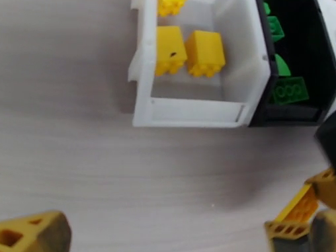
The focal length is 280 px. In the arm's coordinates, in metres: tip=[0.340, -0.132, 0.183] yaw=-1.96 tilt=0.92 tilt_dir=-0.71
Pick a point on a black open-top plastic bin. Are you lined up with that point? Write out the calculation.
Black open-top plastic bin: pixel (294, 116)
Spot straight below the gripper: (114, 212)
Offset right in the picture ≈ 0.190 m
Offset up in the picture ≈ 0.105 m
Picture right, in the arm's axes = (cos(yaw), sin(yaw)) = (cos(-1.96), sin(-1.96)) = (-0.379, -0.925)
Picture up, in the arm's axes = (-sin(yaw), cos(yaw)) = (0.925, -0.379)
Move = offset right × picture right + offset up × picture up = 0.190 × (-0.379, -0.925) + 0.105 × (0.925, -0.379) = (0.025, -0.216) m
New position = tip + move = (0.340, -0.132) + (0.025, -0.216) = (0.365, -0.348) m
Distance to move = √(0.025² + (-0.216)²) = 0.217 m
Lined up (within 0.02 m)? 0.217 ≥ 0.02, so no
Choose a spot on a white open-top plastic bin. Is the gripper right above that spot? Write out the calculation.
White open-top plastic bin: pixel (191, 112)
Spot straight below the gripper: (114, 212)
Offset right in the picture ≈ 0.060 m
Offset up in the picture ≈ 0.095 m
Picture right, in the arm's axes = (cos(yaw), sin(yaw)) = (cos(-1.96), sin(-1.96)) = (-0.379, -0.925)
Picture up, in the arm's axes = (-sin(yaw), cos(yaw)) = (0.925, -0.379)
Move = offset right × picture right + offset up × picture up = 0.060 × (-0.379, -0.925) + 0.095 × (0.925, -0.379) = (0.065, -0.092) m
New position = tip + move = (0.340, -0.132) + (0.065, -0.092) = (0.405, -0.224) m
Distance to move = √(0.065² + (-0.092)²) = 0.113 m
Lined up (within 0.02 m)? 0.113 ≥ 0.02, so no
